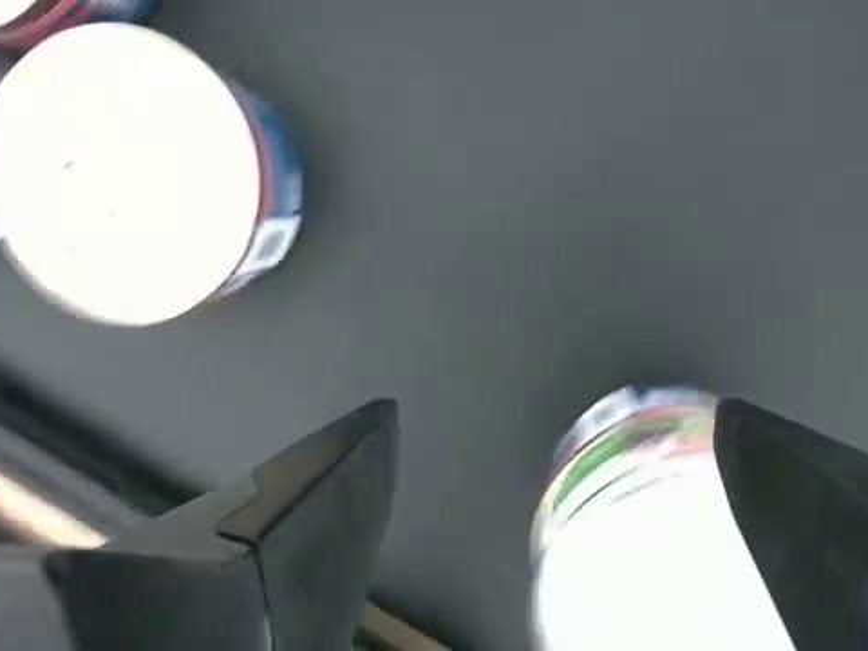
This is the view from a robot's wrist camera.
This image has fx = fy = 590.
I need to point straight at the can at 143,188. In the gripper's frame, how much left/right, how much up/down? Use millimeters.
It's 117 mm left and 36 mm up.
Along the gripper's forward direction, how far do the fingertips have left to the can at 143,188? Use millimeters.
Approximately 81 mm.
